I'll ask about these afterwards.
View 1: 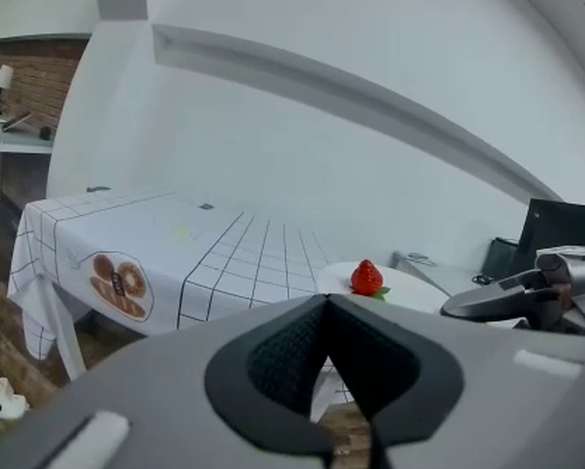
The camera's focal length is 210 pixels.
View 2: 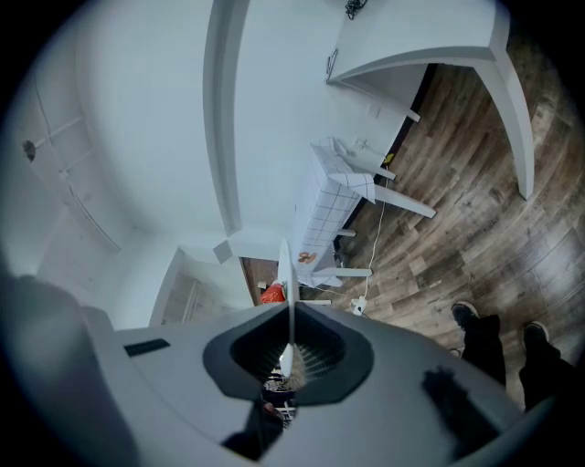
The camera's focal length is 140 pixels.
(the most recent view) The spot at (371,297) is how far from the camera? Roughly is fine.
105 centimeters
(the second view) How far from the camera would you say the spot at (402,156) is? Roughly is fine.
85 centimeters
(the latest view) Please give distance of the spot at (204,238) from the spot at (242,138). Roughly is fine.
119 centimeters
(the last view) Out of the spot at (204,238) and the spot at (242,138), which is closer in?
The spot at (242,138)
